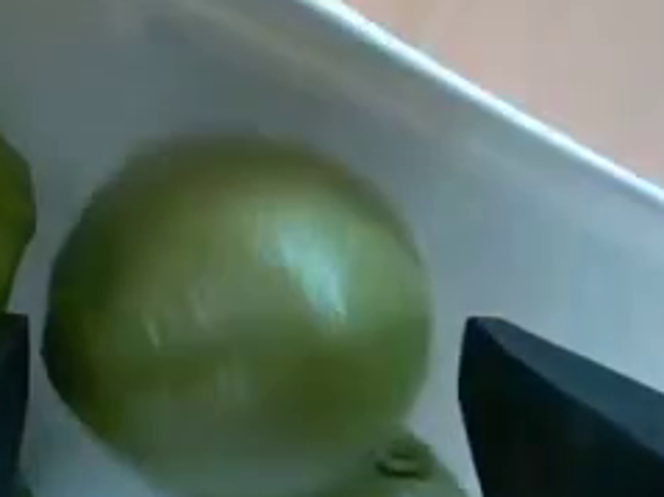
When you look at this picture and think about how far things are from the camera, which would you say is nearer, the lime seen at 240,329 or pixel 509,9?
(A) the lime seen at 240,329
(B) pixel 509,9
A
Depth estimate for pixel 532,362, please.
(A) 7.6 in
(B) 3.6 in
B
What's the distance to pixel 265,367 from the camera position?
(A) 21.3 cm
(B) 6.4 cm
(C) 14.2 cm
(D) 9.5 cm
D
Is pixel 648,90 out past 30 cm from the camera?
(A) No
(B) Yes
A
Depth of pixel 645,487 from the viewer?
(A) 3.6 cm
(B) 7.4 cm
B
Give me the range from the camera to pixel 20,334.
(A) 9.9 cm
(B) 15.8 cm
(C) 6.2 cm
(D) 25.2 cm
A
